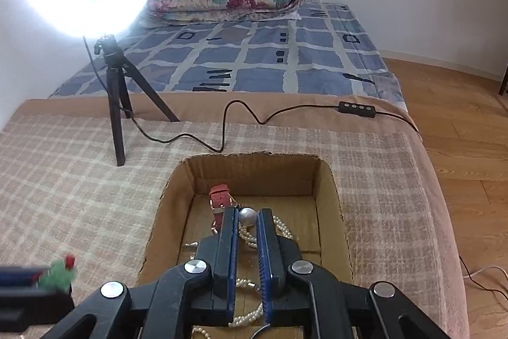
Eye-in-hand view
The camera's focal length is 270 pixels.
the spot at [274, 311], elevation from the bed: 18 centimeters
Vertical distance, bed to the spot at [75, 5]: 25 centimeters
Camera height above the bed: 26 centimeters
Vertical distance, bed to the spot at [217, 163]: 5 centimeters
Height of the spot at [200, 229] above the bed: 0 centimeters
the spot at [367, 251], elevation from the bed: 0 centimeters
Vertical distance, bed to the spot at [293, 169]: 4 centimeters
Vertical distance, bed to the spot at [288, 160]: 5 centimeters
